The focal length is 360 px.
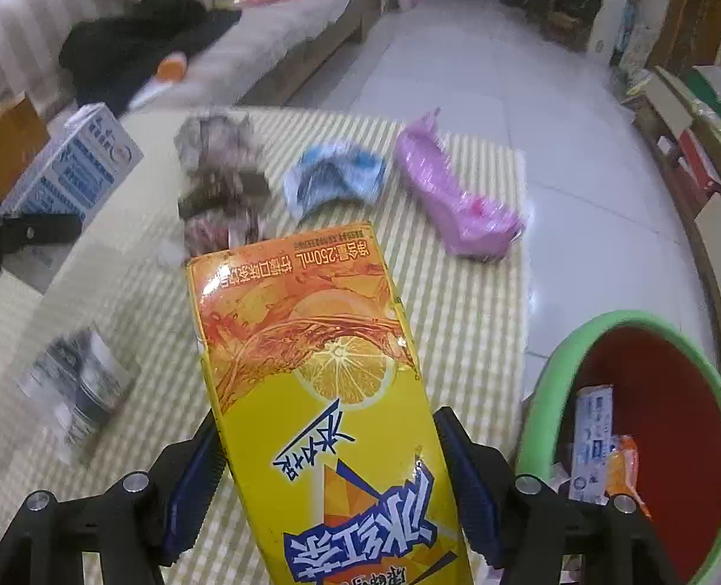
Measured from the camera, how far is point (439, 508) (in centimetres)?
8.3

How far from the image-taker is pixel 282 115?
0.391 metres

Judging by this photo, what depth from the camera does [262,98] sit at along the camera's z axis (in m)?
0.817

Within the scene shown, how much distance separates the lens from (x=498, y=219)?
0.844ft

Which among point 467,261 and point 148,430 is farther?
point 467,261

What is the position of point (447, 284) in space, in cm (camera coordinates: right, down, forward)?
(6.5, -0.6, 26.4)

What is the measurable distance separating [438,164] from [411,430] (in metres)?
0.241

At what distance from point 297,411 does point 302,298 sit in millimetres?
30

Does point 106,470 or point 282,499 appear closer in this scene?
point 282,499

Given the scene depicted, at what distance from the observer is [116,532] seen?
0.158 feet

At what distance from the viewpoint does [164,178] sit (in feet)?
1.102

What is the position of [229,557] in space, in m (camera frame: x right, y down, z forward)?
(-0.075, 0.154, 0.159)

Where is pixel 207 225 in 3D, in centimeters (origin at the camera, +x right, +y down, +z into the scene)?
(-10.3, -4.7, 22.7)

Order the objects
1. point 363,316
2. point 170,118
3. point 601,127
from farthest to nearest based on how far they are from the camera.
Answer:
point 601,127, point 170,118, point 363,316

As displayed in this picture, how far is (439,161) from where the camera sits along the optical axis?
0.279 meters

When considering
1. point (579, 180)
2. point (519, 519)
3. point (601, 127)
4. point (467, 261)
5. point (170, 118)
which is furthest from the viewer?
point (601, 127)

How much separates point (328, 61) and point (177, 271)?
1.675 metres

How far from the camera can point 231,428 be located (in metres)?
0.084

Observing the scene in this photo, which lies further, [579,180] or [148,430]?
[579,180]

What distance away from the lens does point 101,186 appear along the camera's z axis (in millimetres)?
169

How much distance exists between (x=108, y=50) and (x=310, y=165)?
0.765 m

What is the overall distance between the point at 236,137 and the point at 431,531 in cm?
34.0

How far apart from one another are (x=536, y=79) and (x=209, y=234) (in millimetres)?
2037
